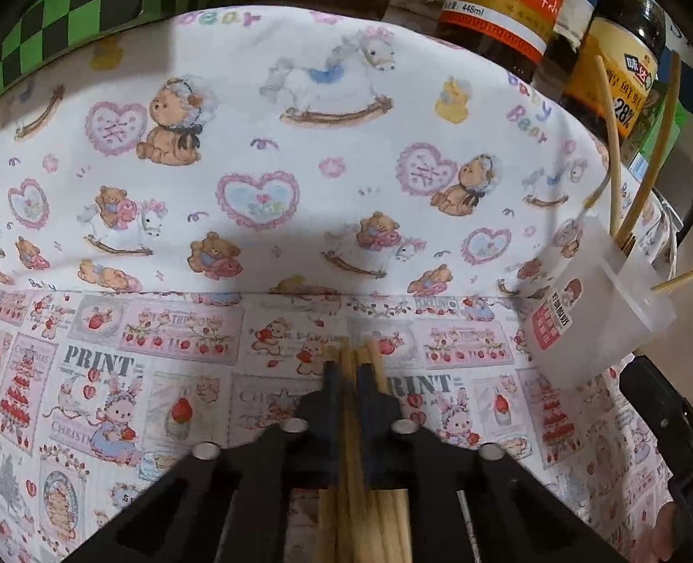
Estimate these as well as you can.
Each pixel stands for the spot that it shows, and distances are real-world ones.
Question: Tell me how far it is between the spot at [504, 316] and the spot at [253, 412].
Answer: 18.9 cm

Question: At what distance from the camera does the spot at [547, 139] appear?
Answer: 10.3 cm

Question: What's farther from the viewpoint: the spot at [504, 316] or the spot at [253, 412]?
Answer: the spot at [504, 316]

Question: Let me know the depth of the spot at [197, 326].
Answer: 13.9 cm

